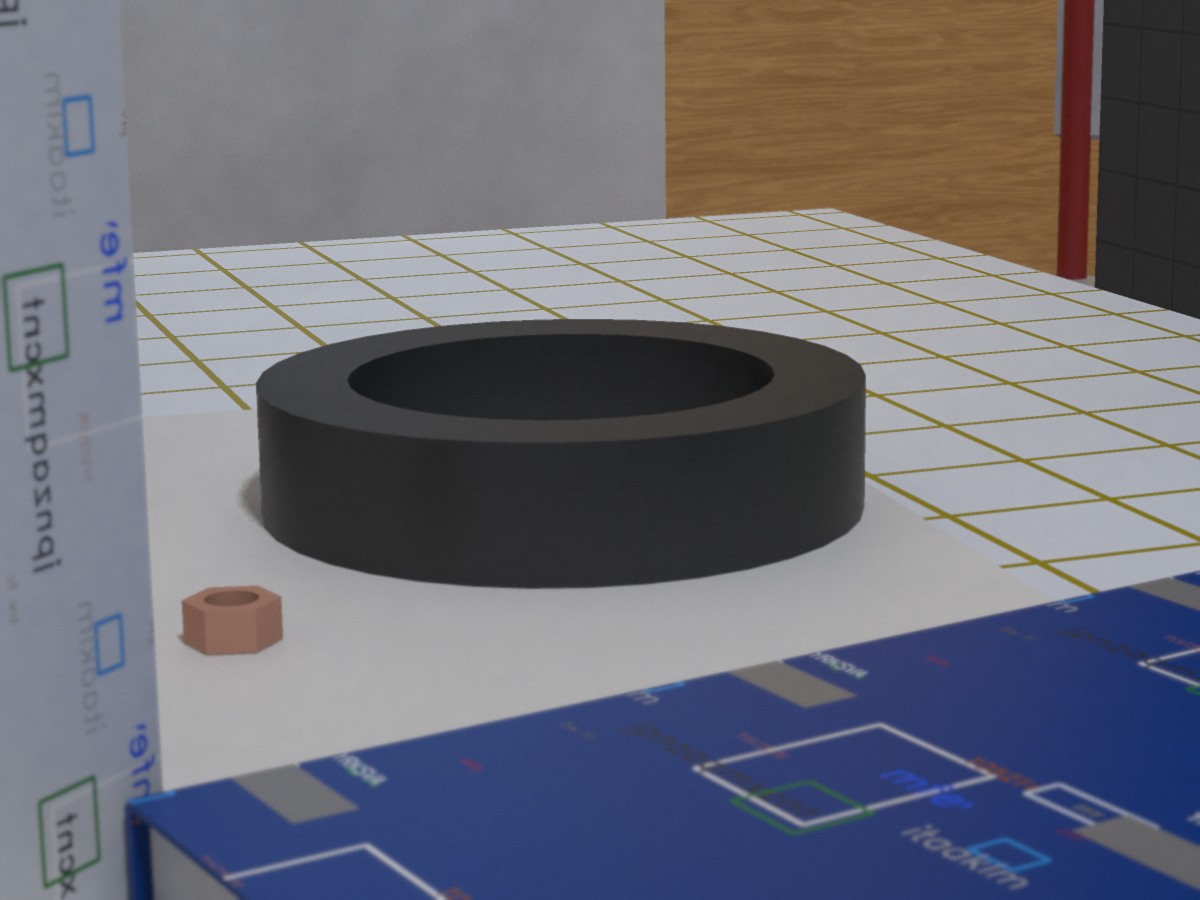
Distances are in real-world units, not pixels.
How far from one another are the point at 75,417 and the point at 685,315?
0.394m

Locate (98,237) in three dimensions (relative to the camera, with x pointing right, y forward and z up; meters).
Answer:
(-0.053, 0.270, 0.022)

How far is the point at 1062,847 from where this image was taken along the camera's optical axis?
0.867 ft

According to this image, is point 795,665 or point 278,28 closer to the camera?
point 795,665

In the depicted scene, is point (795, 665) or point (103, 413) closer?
point (103, 413)

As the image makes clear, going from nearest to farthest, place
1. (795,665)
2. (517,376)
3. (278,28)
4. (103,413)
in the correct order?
(103,413) → (795,665) → (517,376) → (278,28)

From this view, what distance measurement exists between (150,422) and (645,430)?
0.158 m

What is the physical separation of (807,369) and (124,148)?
0.205m

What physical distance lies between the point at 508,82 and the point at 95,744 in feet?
2.401

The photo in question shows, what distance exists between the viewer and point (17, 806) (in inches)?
10.57

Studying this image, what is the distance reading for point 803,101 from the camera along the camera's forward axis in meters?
3.313

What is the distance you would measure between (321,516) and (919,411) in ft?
0.541

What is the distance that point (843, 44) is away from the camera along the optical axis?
3317 mm

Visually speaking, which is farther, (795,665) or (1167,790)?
(795,665)

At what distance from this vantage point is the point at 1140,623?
339mm

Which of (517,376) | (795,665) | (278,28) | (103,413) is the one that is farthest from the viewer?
(278,28)

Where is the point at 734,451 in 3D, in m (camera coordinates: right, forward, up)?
(0.022, 0.412, 0.000)

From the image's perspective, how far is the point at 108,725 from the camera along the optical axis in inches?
11.02

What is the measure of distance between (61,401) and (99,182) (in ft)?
0.077

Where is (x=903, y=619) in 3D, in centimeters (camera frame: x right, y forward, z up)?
(4.6, 39.0, -2.6)

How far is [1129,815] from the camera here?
273 mm

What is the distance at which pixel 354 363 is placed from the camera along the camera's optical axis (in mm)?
467

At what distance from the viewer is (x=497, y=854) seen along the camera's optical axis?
0.264 m
